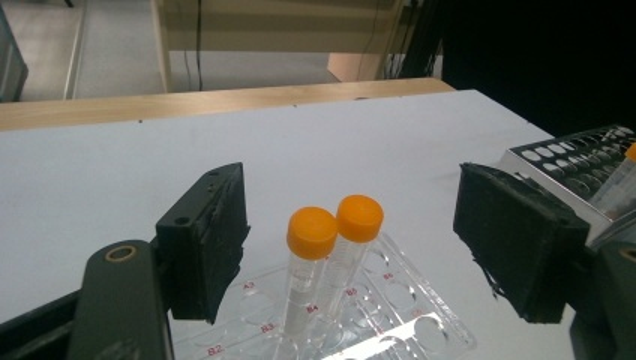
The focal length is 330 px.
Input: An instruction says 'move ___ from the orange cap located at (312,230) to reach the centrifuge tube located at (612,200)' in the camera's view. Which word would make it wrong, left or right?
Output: left
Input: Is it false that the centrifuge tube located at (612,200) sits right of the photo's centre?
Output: no
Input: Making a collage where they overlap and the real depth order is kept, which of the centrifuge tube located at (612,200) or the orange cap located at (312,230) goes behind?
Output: the centrifuge tube
